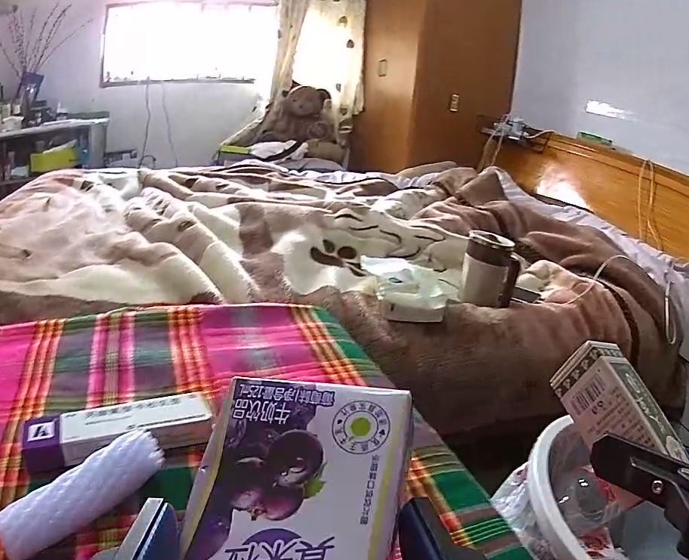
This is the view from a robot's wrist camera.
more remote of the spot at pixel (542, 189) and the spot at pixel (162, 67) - the spot at pixel (162, 67)
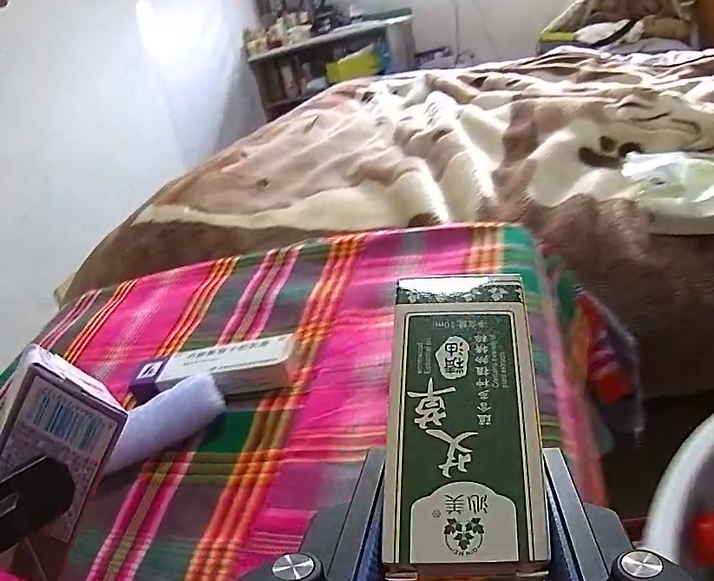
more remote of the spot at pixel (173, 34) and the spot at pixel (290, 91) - the spot at pixel (290, 91)
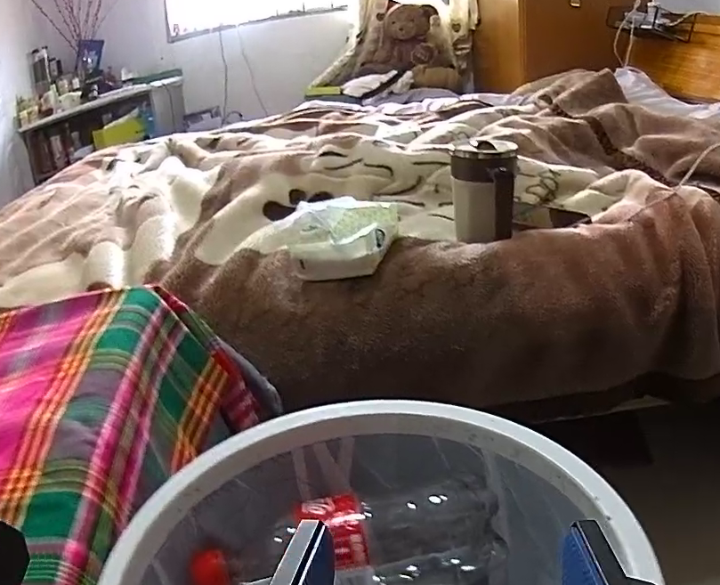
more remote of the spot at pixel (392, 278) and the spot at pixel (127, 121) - the spot at pixel (127, 121)
